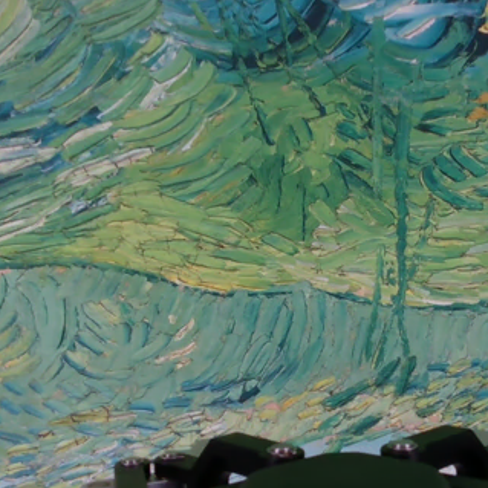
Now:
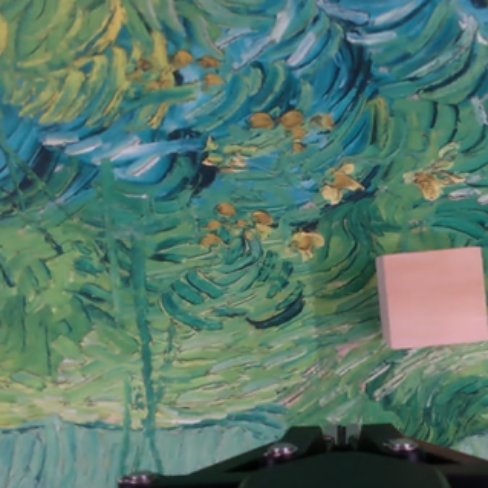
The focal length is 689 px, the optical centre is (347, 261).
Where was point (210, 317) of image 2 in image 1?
[471, 196]
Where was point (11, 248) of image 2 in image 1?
[273, 104]
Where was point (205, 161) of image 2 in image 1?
[482, 28]
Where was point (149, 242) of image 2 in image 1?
[416, 110]
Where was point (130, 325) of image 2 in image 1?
[388, 196]
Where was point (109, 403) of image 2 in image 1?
[360, 275]
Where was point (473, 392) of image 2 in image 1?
out of view
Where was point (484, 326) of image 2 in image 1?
out of view
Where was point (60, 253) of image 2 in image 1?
[323, 114]
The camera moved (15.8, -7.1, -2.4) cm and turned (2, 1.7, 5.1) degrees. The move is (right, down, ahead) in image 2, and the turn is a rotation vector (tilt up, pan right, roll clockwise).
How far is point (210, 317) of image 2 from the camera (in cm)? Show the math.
In image 1: (471, 196)
Lens distortion: small
Corrected for the turn = (471, 196) rotated by (-2, -1.7, -5.1) degrees = (445, 211)
Parallax in x = 445 - 210 = 235 px
Pixels from centre = 445 - 347 = 98 px
Depth = (focal length · move right - pixels from centre · move ahead) / parallax = (689 · 15.8 - 98 · (-2.4)) / 235 = (10886.2 - (-235.2)) / 235 = 11121.4 / 235 = 47.3 cm
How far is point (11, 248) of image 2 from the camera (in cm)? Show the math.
In image 1: (273, 104)
Lens distortion: small
Corrected for the turn = (273, 104) rotated by (-2, -1.7, -5.1) degrees = (240, 137)
Parallax in x = 240 - 11 = 229 px
Pixels from centre = 240 - 347 = -107 px
Depth = (focal length · move right - pixels from centre · move ahead) / parallax = (689 · 15.8 - (-107) · (-2.4)) / 229 = (10886.2 - 256.8) / 229 = 10629.4 / 229 = 46.4 cm
